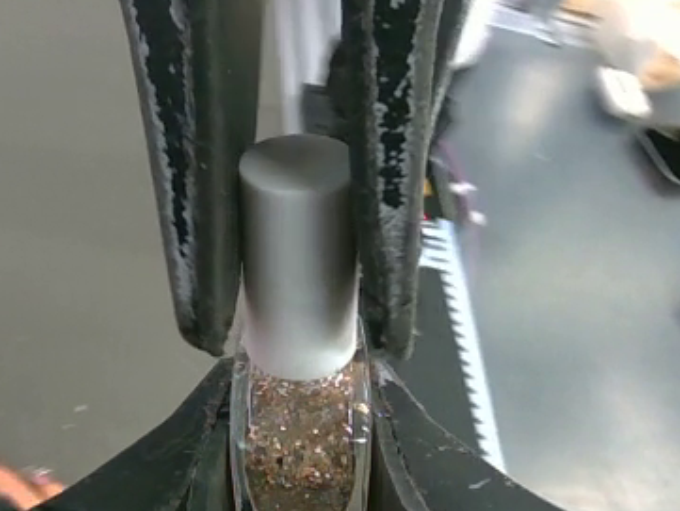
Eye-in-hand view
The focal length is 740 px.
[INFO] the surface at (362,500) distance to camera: 108 mm
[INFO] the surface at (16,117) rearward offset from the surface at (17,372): 104 mm
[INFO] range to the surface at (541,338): 550 mm
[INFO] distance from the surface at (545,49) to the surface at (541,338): 375 mm
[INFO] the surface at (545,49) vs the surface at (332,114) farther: the surface at (545,49)
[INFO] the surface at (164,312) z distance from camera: 458 mm
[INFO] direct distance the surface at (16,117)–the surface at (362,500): 480 mm
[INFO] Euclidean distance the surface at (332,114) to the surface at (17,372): 333 mm
